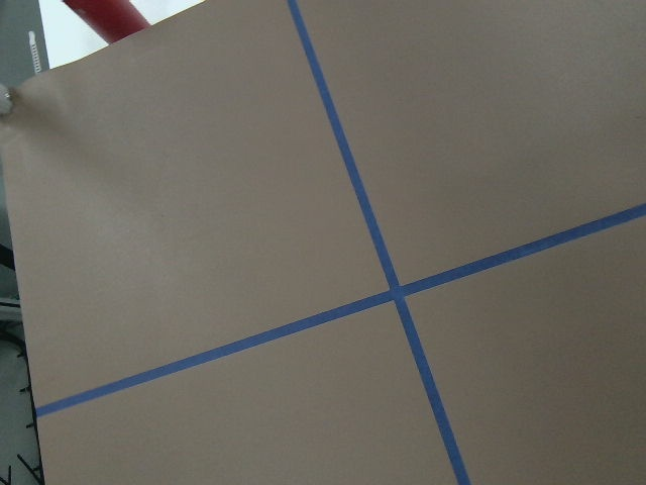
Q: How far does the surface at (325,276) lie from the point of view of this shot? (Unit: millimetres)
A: 452
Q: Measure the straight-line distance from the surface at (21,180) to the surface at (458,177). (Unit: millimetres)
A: 496
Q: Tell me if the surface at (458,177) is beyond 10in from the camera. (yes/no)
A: Yes.
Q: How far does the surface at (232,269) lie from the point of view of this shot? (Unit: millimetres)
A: 473
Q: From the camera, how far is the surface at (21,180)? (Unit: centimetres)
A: 55
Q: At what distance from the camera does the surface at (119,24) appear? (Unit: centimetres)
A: 62
